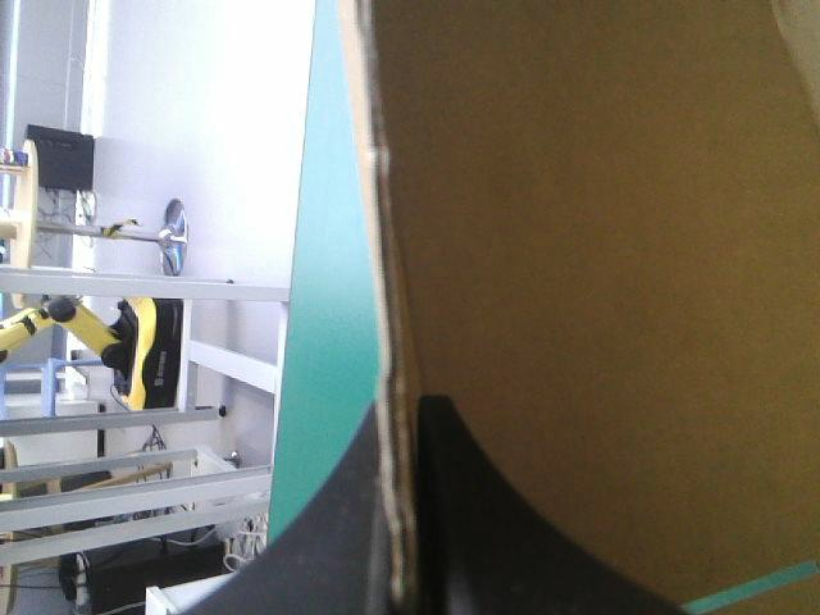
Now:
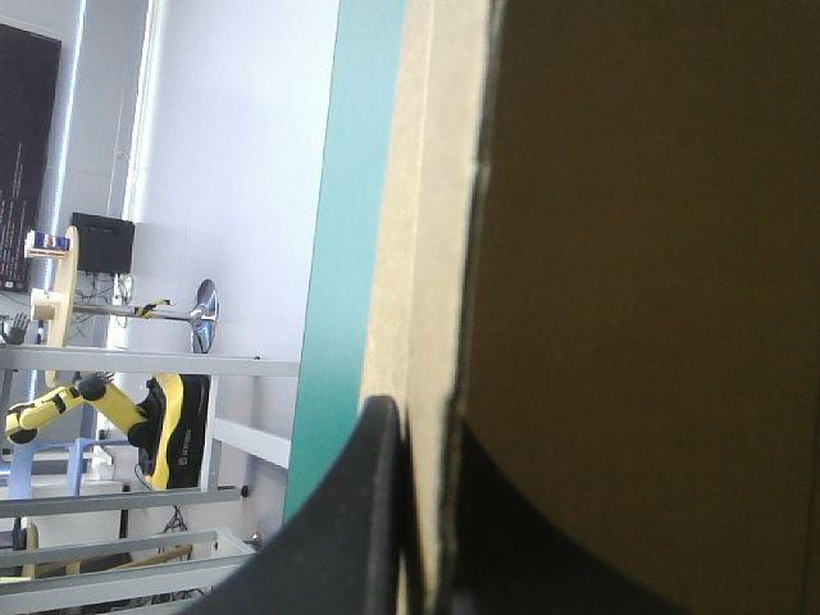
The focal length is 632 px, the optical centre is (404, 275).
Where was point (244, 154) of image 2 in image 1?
[210, 66]
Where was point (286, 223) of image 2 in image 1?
[257, 142]
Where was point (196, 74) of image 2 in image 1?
out of view
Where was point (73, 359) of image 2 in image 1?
[40, 281]
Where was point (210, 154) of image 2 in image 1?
[173, 65]
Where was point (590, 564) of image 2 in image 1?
on the gripper
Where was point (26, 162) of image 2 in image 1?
out of view
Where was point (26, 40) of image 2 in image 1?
out of view
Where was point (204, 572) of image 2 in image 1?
[184, 489]
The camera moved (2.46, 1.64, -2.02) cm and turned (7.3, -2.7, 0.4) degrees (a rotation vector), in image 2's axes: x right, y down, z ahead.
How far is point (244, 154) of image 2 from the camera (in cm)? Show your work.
Same point in image 1: (210, 66)
Lens distortion: small
With the camera's turn undone = (210, 66) rotated by (-7.3, 2.7, -0.4) degrees = (247, 155)
Disparity in x = 247 - 244 = 3 px, too small to triangulate
Depth by eye ≈ 315.3 cm
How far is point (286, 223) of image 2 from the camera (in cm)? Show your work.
Same point in image 1: (257, 142)
Lens distortion: small
With the camera's turn undone = (257, 142) rotated by (-7.3, 2.7, -0.4) degrees = (290, 226)
Disparity in x = 290 - 286 = 4 px, too small to triangulate
Depth by eye ≈ 269.4 cm
